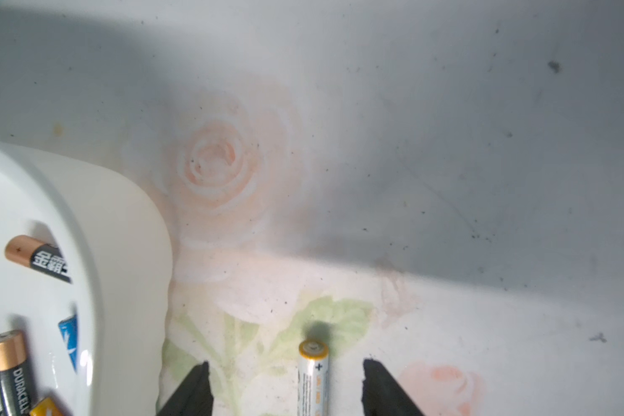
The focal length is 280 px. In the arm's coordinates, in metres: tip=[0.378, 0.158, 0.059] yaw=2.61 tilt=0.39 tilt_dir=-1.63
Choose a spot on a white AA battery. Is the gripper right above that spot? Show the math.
White AA battery: at (313, 351)
Where the gripper would land: (296, 308)
Error right in the picture ≈ 0.009 m
Error up in the picture ≈ -0.016 m
Picture right, in the arm's axes = (cos(yaw), sin(yaw)) = (cos(2.61), sin(2.61)) = (-0.862, 0.507)
Picture up, in the arm's axes = (-sin(yaw), cos(yaw)) = (-0.507, -0.862)
Move = error right * picture right + error up * picture up = 0.009 * (-0.862, 0.507) + (-0.016) * (-0.507, -0.862) = (0.000, 0.018) m
New position = tip + move = (0.378, 0.158) + (0.000, 0.018) = (0.378, 0.176) m
Length of the move = sqrt(0.000^2 + 0.018^2) = 0.018 m
Lined up (within 0.02 m)? 0.018 < 0.02, so yes
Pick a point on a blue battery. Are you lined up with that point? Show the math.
Blue battery: at (67, 325)
Where the gripper would land: (296, 308)
Error right in the picture ≈ -0.126 m
Error up in the picture ≈ -0.016 m
Picture right, in the arm's axes = (cos(yaw), sin(yaw)) = (cos(2.61), sin(2.61)) = (-0.862, 0.507)
Picture up, in the arm's axes = (-sin(yaw), cos(yaw)) = (-0.507, -0.862)
Move = error right * picture right + error up * picture up = -0.126 * (-0.862, 0.507) + (-0.016) * (-0.507, -0.862) = (0.117, -0.050) m
New position = tip + move = (0.378, 0.158) + (0.117, -0.050) = (0.495, 0.108) m
Length of the move = sqrt(0.117^2 + (-0.050)^2) = 0.127 m
Lined up (within 0.02 m)? 0.127 >= 0.02, so no
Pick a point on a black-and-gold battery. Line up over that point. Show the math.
Black-and-gold battery: at (8, 349)
Where the gripper would land: (296, 308)
Error right in the picture ≈ -0.166 m
Error up in the picture ≈ -0.033 m
Picture right, in the arm's axes = (cos(yaw), sin(yaw)) = (cos(2.61), sin(2.61)) = (-0.862, 0.507)
Picture up, in the arm's axes = (-sin(yaw), cos(yaw)) = (-0.507, -0.862)
Move = error right * picture right + error up * picture up = -0.166 * (-0.862, 0.507) + (-0.033) * (-0.507, -0.862) = (0.160, -0.056) m
New position = tip + move = (0.378, 0.158) + (0.160, -0.056) = (0.538, 0.102) m
Length of the move = sqrt(0.160^2 + (-0.056)^2) = 0.170 m
Lined up already (within 0.02 m)? 0.170 >= 0.02, so no
